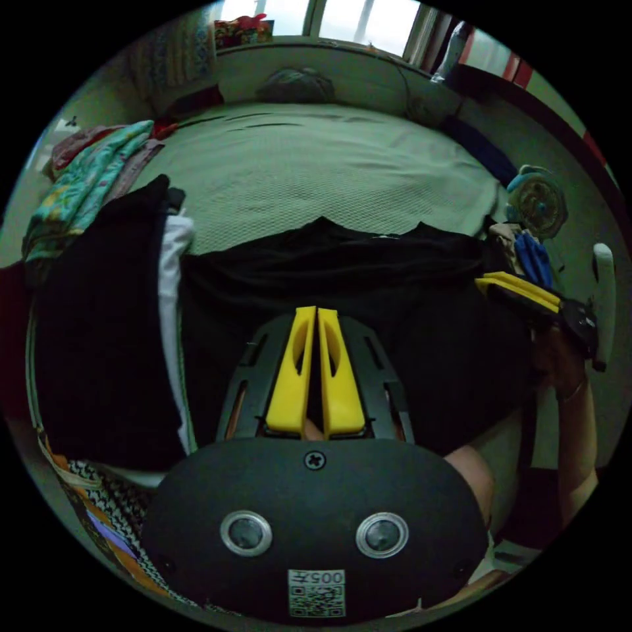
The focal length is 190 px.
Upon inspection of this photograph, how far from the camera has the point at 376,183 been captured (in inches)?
14.20

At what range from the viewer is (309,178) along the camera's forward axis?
1.103ft

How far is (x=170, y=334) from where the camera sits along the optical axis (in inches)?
8.39

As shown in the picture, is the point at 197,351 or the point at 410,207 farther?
the point at 410,207

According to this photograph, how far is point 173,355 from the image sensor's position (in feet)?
0.698

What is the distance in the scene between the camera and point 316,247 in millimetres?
273

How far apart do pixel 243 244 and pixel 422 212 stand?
39.9cm

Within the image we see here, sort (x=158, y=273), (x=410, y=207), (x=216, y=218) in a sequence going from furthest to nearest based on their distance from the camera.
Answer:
(x=410, y=207)
(x=216, y=218)
(x=158, y=273)

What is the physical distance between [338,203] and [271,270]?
0.206 meters

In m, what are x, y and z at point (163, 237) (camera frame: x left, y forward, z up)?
(0.244, 0.207, 0.129)

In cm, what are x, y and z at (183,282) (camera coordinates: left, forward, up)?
(20.3, 22.5, 5.7)

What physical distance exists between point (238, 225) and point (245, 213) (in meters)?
0.032

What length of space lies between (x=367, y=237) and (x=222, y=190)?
0.322 metres

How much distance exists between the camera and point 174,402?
0.655 ft

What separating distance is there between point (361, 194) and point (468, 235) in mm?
270

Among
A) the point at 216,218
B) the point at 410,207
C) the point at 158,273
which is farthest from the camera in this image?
the point at 410,207

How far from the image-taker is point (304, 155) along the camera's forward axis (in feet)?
1.223

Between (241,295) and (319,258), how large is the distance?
12.3cm

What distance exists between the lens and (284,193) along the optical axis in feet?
1.027

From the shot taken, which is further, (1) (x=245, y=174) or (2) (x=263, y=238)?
(1) (x=245, y=174)

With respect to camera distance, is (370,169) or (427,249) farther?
(370,169)

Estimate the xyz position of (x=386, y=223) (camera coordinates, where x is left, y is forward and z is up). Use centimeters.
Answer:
(-13.1, 32.3, 19.3)

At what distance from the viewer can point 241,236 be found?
0.270 m
